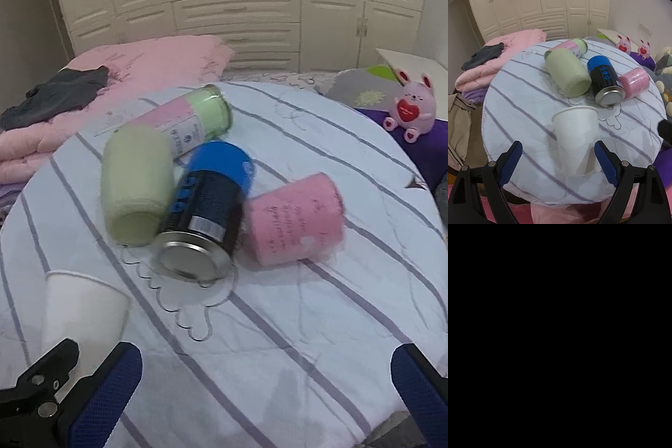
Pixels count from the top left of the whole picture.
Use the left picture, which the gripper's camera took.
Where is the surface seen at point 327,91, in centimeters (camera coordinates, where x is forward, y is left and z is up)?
(123.2, -45.0, 62.9)

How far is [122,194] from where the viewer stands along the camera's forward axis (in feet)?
0.817

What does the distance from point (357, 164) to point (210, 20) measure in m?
1.835

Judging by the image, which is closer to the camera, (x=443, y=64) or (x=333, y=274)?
(x=333, y=274)

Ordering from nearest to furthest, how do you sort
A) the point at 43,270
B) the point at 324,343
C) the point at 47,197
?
the point at 324,343
the point at 43,270
the point at 47,197

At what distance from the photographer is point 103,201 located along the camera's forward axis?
264mm

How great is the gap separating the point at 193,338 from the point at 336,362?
10.8cm

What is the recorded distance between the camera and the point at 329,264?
238mm

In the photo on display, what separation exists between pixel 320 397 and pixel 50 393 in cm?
16.9

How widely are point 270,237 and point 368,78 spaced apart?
121.6cm

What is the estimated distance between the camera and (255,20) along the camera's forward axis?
1.598m

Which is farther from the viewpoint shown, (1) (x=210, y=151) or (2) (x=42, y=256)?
(2) (x=42, y=256)

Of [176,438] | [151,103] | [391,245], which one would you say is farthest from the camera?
[151,103]

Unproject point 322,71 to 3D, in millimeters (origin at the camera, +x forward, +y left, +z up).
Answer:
(1795, -628, 1067)

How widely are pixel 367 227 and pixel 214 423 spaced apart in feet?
0.703

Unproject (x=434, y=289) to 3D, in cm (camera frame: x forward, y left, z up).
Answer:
(21.0, -18.2, -5.3)

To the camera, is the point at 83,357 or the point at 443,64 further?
the point at 443,64

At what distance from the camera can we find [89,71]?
1053 millimetres

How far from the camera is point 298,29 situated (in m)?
1.597

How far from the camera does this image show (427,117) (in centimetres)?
52.8

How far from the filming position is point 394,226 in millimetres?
255

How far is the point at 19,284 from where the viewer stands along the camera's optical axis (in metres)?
0.273

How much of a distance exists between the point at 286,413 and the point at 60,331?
165 millimetres
